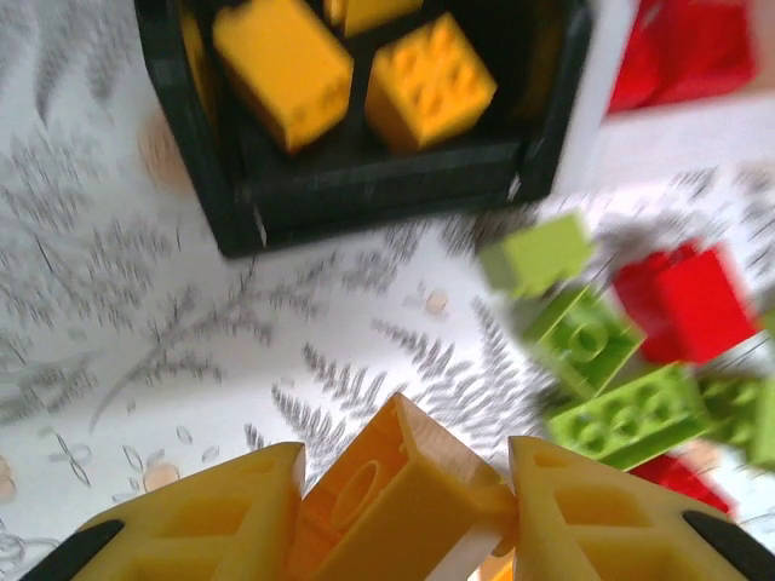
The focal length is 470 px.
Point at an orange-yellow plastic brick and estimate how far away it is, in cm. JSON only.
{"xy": [409, 507], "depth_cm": 6.9}
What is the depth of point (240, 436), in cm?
18.0
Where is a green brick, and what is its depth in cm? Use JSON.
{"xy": [655, 412], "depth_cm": 19.6}
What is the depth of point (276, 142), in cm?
18.9
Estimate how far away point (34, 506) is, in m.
0.168
